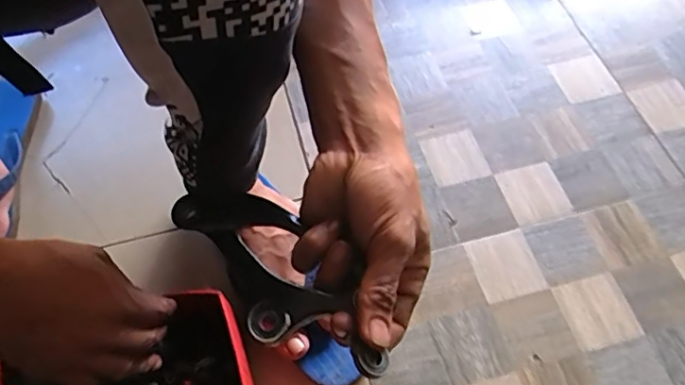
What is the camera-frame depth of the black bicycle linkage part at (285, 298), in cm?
35.5
